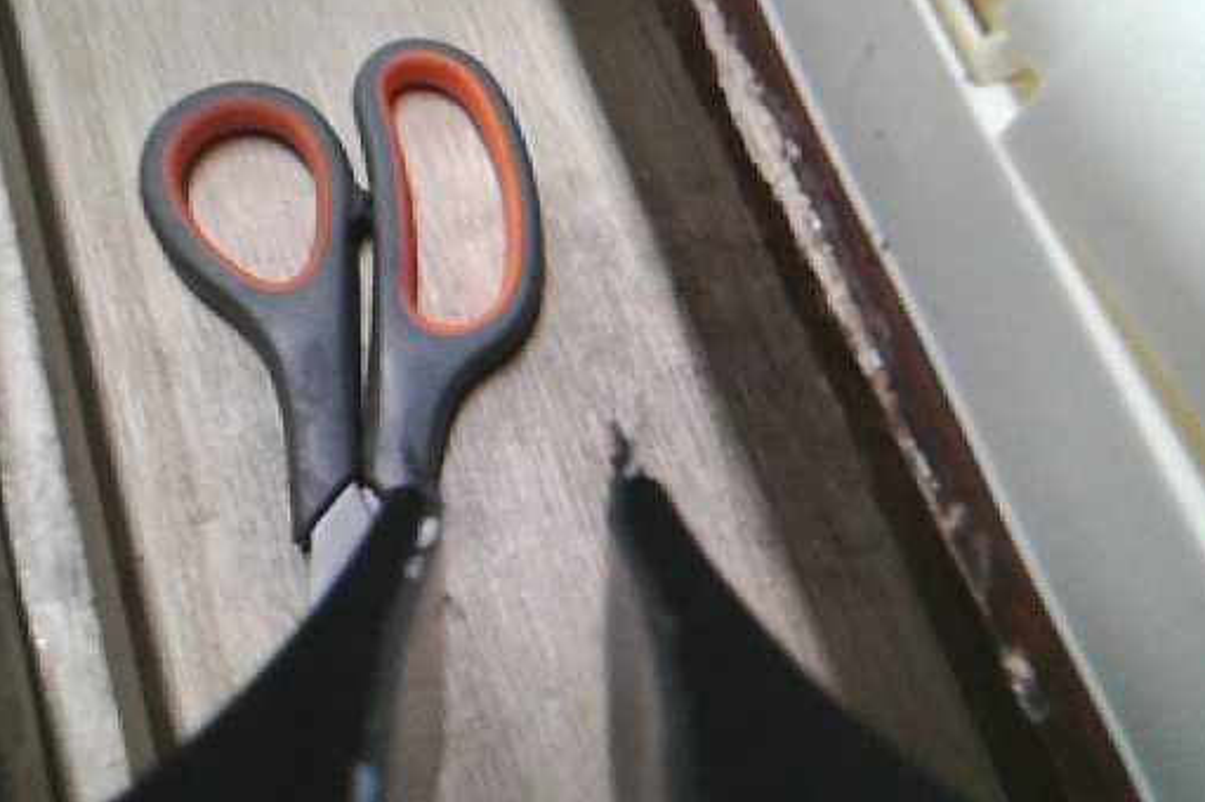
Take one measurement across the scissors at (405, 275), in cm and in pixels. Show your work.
True size ~ 6.1 cm
Endpoints: (253, 344), (539, 216)
Size in the image = sqrt((539 - 253)**2 + (344 - 216)**2) = 313 px
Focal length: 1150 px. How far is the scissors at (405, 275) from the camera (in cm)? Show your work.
Depth = focal length * true size / size in the image = 1150 * 6.1 / 313 = 22.4 cm
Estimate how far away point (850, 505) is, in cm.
22.5
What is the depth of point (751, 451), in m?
0.226
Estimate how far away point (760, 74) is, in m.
0.160
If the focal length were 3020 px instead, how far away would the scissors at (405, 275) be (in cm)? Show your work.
Depth = focal length * true size / size in the image = 3020 * 6.1 / 313 = 58.9 cm
